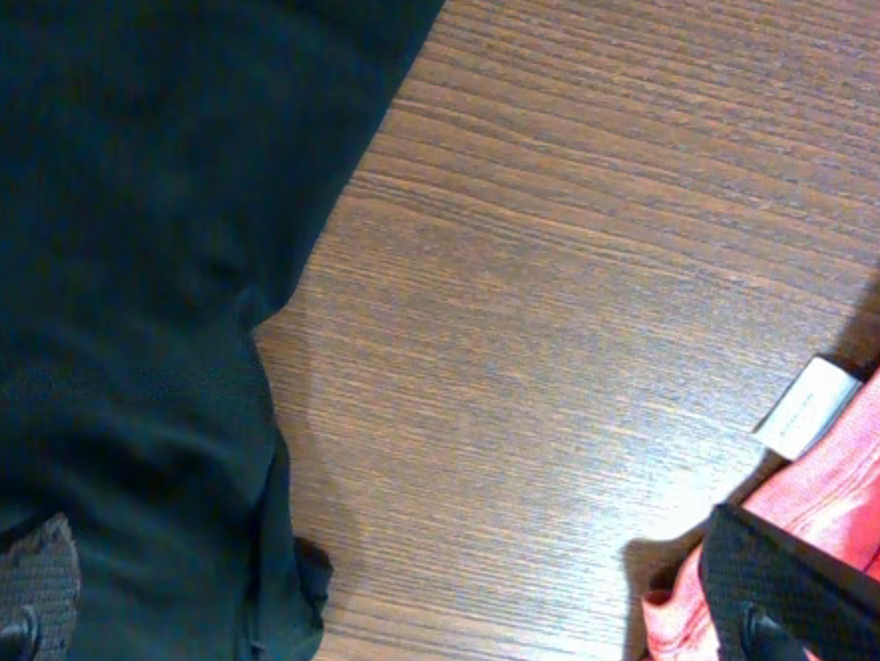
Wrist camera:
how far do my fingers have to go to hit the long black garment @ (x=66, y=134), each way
9.9 centimetres left; 3.5 centimetres up; 12.7 centimetres forward
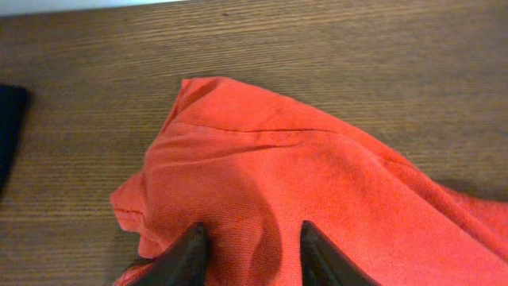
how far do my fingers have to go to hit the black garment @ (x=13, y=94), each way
16.2 centimetres left; 2.6 centimetres up; 9.7 centimetres forward
